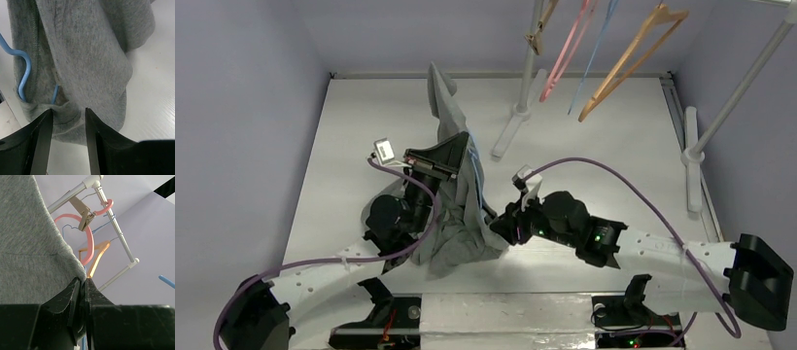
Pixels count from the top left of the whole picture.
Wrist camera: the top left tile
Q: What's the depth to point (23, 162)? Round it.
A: roughly 6 cm
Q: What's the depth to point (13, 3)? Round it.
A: roughly 11 cm
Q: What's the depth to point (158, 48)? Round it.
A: roughly 29 cm
